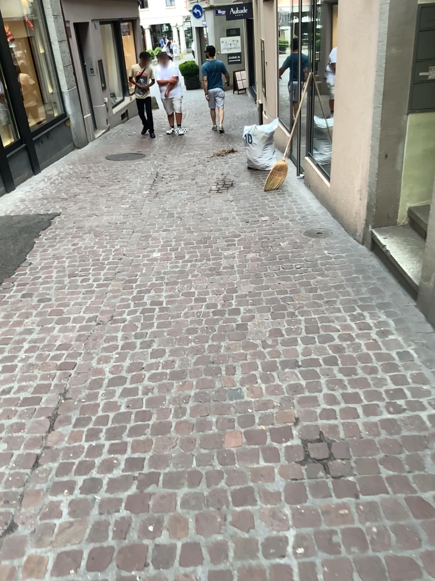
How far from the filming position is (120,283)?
3824 mm

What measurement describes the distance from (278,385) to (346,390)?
13.4 inches

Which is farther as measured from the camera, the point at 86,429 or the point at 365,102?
the point at 365,102

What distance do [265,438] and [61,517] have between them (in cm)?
90

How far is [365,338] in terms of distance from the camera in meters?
2.81

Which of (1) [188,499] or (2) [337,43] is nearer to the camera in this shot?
(1) [188,499]

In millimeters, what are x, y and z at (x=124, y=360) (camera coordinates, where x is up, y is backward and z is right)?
(-451, -2832, -541)

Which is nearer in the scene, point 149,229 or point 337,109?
point 337,109

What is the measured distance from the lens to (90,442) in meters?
2.23

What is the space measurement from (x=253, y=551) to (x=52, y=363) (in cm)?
169

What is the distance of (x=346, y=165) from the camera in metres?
4.28

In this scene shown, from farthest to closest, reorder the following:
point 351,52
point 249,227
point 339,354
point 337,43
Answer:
point 249,227
point 337,43
point 351,52
point 339,354

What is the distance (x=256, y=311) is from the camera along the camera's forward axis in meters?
3.23

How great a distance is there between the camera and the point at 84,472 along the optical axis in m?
2.08

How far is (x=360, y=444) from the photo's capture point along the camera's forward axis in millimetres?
2070

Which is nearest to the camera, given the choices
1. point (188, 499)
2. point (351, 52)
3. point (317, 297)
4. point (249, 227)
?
point (188, 499)

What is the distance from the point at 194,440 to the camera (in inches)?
86.1

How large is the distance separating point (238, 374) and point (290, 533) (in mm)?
982

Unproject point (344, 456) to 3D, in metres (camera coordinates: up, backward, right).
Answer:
(-0.72, -2.02, 0.54)

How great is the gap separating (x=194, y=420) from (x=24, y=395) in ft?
3.21

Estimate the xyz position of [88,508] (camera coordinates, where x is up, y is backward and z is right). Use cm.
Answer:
(-88, -190, -51)

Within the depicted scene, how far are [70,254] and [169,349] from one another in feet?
6.65

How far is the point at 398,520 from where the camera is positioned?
173cm
